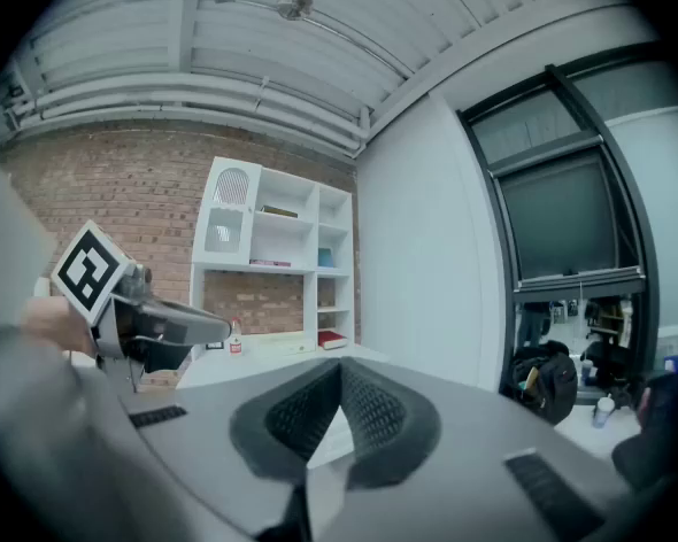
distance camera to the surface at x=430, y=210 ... 41.7 inches
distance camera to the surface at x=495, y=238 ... 30.1 inches
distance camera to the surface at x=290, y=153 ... 57.0 inches
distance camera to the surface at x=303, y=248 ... 50.1 inches
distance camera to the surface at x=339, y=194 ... 51.7 inches
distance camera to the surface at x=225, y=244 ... 33.6 inches
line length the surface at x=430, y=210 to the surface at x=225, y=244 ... 50.4 inches
